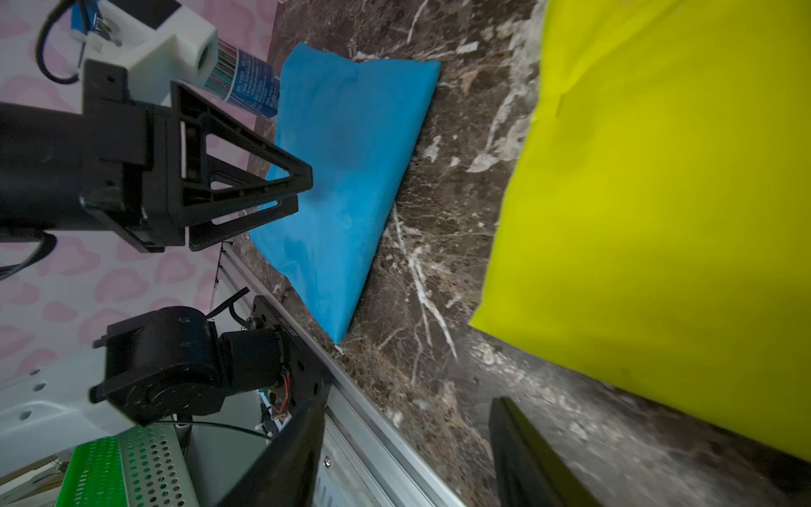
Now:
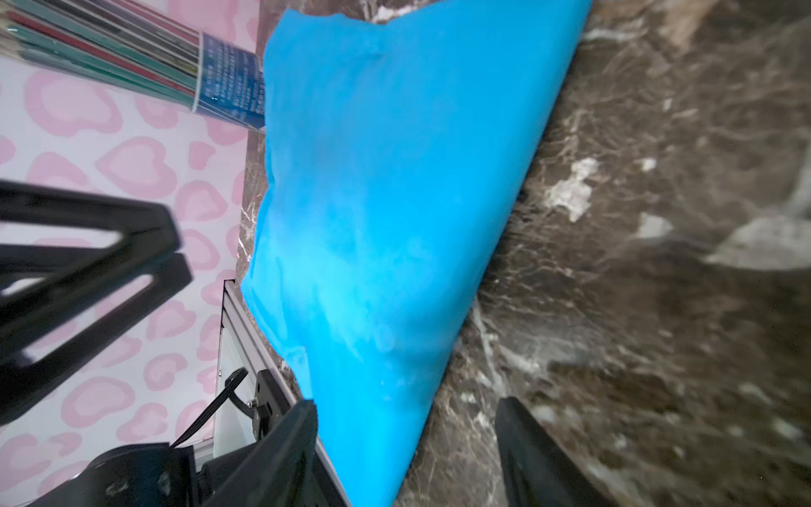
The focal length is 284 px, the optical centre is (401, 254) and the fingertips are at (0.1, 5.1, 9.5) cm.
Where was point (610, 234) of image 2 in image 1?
[443, 166]
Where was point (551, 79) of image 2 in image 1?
[423, 100]
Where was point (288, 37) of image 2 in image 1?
[299, 62]
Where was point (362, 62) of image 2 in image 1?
[346, 83]
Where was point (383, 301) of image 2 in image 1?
[349, 206]
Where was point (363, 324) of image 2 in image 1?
[338, 220]
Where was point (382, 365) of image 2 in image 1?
[346, 240]
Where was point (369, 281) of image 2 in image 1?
[342, 198]
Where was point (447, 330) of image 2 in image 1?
[380, 213]
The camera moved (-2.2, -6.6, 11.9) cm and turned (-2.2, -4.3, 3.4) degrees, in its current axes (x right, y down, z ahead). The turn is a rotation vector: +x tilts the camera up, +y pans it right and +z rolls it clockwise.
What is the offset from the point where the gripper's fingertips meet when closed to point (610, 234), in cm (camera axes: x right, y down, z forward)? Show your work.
Same point in image 1: (443, 166)
Lens distortion: small
With the camera's turn undone = (443, 166) rotated by (2.2, 4.3, -3.4) degrees = (460, 150)
Parallax in x = 460 - 610 = -150 px
Pixels from centre = 460 - 401 = 59 px
Depth = (focal length * move right - pixels from centre * move ahead) / parallax = (284 * (-2.2) - 59 * 11.9) / (-150) = (-624.8 - 702.1) / (-150) = -1326.9 / (-150) = 8.8 cm
Right of the camera = (x - centre x) * depth / focal length = (610 - 401) * 8.8 / 284 = 6.5 cm
Down from the camera = (y - centre y) * depth / focal length = (234 - 254) * 8.8 / 284 = -0.6 cm
From the fingertips = (right, down, depth) - fingertips = (6.5, -0.6, 8.8) - (0.1, 5.1, 9.5) = (6.4, -5.7, -0.7) cm
Would closing now pinch that exact spot? no
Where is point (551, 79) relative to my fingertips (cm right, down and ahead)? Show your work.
Same point in image 1: (423, 100)
Lens distortion: small
With the camera's turn undone = (423, 100) rotated by (2.2, 4.3, -3.4) degrees = (436, 83)
Parallax in x = 436 - 551 = -115 px
Pixels from centre = 436 - 401 = 35 px
Depth = (focal length * move right - pixels from centre * move ahead) / parallax = (284 * (-2.2) - 35 * 11.9) / (-115) = (-624.8 - 416.5) / (-115) = -1041.3 / (-115) = 9.1 cm
Right of the camera: about 4.8 cm
Down from the camera: about -5.2 cm
From the fingertips = (right, down, depth) - fingertips = (4.8, -5.2, 9.1) - (0.1, 5.1, 9.5) = (4.7, -10.3, -0.4) cm
Would closing now pinch that exact spot? no
